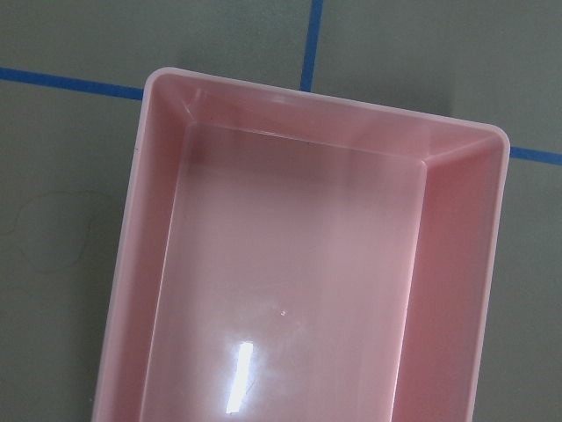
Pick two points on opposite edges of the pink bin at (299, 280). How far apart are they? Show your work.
Actual size ≈ 24.5 cm
Edges: (120, 243), (488, 299)
Size in the image = √((488 − 120)² + (299 − 243)²) = 372 px
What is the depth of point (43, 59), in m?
0.349
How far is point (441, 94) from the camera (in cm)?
37.9
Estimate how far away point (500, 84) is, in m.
0.384
